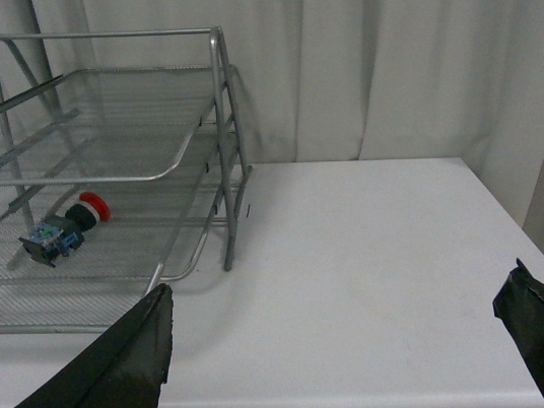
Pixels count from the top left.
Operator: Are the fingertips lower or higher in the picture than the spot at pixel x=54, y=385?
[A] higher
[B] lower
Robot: A
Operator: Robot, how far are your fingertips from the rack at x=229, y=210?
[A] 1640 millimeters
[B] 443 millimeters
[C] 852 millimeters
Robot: B
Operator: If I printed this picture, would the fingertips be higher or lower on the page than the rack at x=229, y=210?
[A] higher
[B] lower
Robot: B
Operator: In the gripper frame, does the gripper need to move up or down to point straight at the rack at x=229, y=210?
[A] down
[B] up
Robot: A
